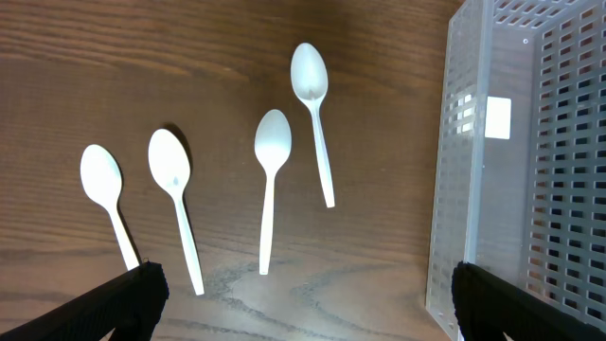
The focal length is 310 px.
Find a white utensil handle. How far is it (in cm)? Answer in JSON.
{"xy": [192, 260], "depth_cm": 30.9}
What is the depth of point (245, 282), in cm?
31.3
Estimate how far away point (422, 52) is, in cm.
33.5
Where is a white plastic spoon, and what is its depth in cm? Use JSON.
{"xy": [272, 138], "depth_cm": 31.5}
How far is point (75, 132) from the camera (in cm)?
30.8
